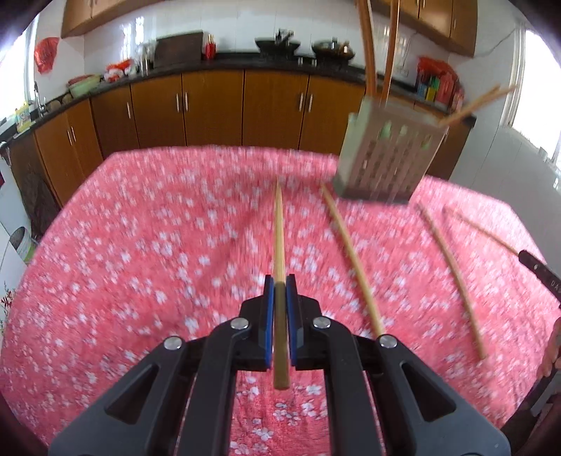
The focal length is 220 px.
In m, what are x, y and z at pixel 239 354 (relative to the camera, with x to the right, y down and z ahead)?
(-0.014, 0.044, 0.066)

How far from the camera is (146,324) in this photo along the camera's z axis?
14.0 centimetres

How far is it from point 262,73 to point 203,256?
1203 millimetres

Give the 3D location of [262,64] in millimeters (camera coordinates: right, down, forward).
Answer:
(-97, -928, 954)

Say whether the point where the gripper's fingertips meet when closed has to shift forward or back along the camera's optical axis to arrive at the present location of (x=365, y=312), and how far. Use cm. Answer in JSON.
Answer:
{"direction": "forward", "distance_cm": 4.2}

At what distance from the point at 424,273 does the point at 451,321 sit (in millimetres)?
69

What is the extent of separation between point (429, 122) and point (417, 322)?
231mm

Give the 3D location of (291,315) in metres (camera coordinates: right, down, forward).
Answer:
(0.005, 0.037, 0.086)

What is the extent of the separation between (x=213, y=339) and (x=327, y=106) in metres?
1.389

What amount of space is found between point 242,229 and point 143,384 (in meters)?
0.190

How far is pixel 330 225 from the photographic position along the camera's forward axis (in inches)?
9.81

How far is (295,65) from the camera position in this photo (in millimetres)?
993

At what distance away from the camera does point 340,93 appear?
1096 millimetres

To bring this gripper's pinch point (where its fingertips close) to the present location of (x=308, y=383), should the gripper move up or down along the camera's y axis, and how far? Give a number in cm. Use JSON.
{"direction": "down", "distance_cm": 7.8}

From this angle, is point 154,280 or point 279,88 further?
point 279,88

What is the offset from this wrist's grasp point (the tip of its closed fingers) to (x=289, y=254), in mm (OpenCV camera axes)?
(10, -10, 82)

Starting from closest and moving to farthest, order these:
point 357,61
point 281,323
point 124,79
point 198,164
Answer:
1. point 281,323
2. point 198,164
3. point 124,79
4. point 357,61

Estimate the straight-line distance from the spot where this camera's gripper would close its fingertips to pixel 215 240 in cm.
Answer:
10.8

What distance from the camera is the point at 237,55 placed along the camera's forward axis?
1.238 meters

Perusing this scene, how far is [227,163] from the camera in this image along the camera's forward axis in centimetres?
32.3

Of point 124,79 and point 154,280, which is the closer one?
point 154,280

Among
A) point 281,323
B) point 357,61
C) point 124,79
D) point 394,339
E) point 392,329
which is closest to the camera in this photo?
point 394,339

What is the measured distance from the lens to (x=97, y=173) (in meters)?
0.283

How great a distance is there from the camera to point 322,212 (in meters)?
0.264

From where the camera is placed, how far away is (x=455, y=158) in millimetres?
1403

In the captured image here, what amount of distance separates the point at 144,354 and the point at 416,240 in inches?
12.75

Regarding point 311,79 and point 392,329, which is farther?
point 311,79
